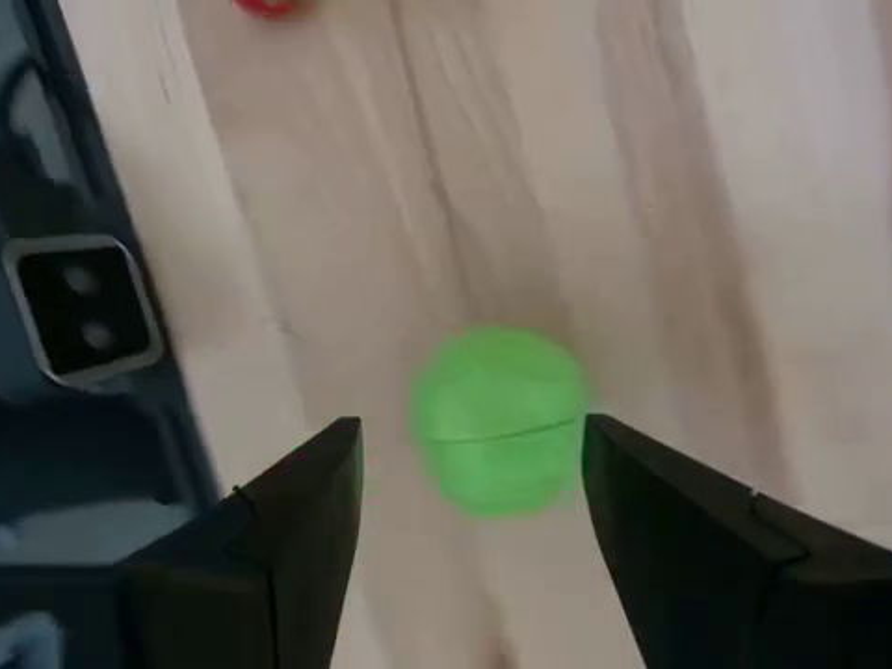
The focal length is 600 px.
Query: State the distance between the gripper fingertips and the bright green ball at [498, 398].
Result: around 3.7 cm
